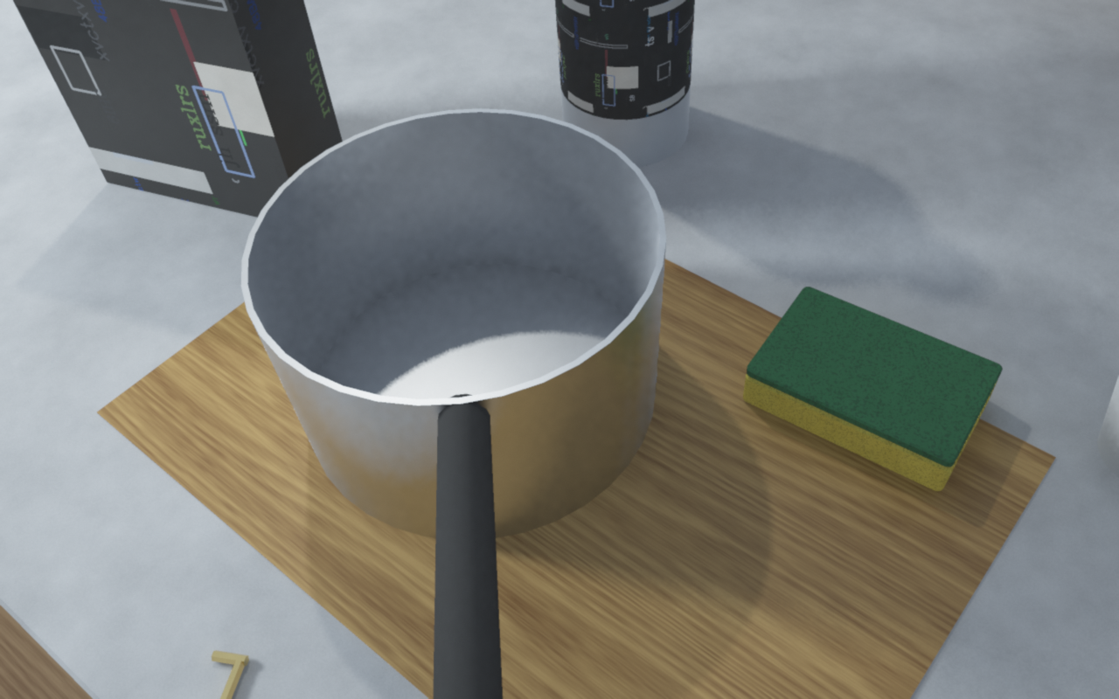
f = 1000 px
As the crow flies, the surface at column 254, row 208 to the sponge at pixel column 872, row 385 is 16 in.
Measured point to point, the surface at column 787, row 410 and the pot at pixel column 471, row 307 are 8 in apart.
Between the sponge at pixel column 872, row 385 and the pot at pixel column 471, row 307, the one closer to the camera is the sponge.
The depth gap between the surface at column 466, row 608 and the farther surface at column 535, row 112 is 16 in.
From the camera's viewpoint, the closer of the surface at column 787, row 410 and the surface at column 322, row 24 is the surface at column 787, row 410.
